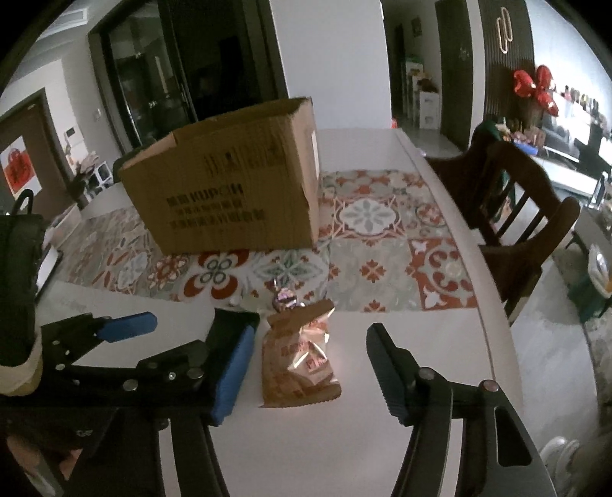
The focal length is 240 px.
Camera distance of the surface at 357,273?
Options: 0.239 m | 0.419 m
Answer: 0.239 m
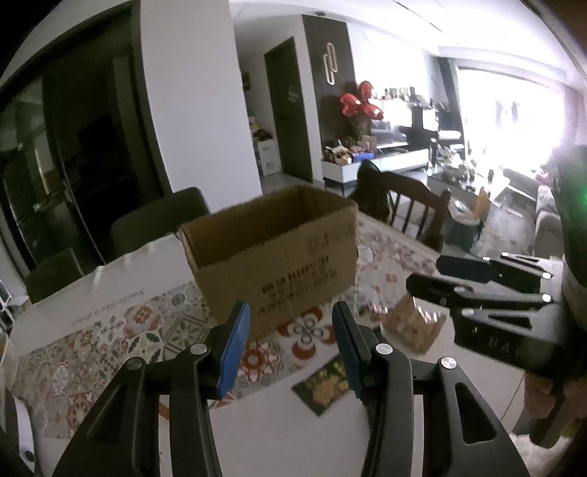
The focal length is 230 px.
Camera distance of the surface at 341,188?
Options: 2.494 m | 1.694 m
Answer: 2.494 m
